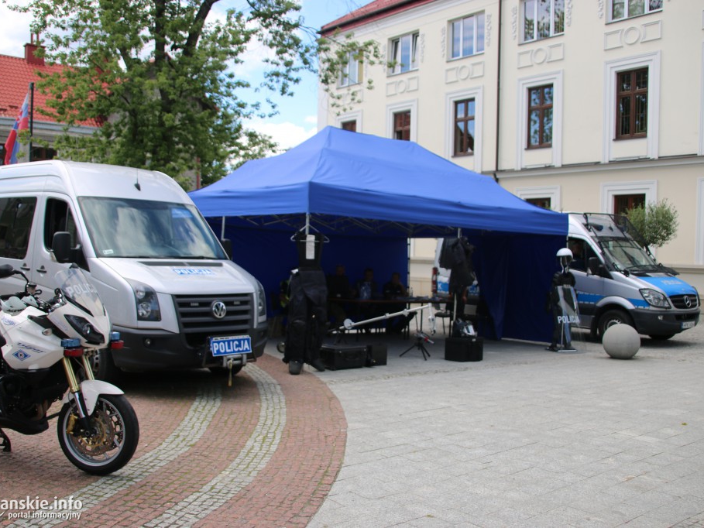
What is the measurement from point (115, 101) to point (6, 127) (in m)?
14.4

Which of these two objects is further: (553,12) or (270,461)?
(553,12)

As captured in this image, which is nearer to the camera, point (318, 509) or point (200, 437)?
point (318, 509)

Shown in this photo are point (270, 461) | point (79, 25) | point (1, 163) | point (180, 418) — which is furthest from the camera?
point (1, 163)

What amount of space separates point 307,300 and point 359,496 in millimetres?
4899

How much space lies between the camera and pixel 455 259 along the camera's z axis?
11.8 meters

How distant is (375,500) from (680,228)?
2032cm

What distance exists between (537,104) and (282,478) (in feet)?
78.2

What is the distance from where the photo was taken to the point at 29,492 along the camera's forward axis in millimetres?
4544

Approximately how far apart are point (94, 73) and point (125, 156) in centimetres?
246

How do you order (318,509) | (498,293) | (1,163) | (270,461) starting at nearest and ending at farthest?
(318,509) < (270,461) < (498,293) < (1,163)

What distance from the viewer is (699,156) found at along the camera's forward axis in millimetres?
21788

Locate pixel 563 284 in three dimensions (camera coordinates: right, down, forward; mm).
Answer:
(3764, 366, 12759)

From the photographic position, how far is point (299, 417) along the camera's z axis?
7025 mm

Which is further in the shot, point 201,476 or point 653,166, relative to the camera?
point 653,166

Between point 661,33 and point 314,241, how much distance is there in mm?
18282

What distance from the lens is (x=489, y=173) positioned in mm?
27814

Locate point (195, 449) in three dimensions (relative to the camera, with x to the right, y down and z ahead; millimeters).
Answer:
(-1272, 1508, 5754)

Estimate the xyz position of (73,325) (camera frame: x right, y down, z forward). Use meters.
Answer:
(-1.87, 0.42, 4.75)

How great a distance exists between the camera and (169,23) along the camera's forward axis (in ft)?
62.6

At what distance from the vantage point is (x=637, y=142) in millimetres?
23433

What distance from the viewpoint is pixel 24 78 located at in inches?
1315

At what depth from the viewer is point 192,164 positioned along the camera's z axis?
809 inches
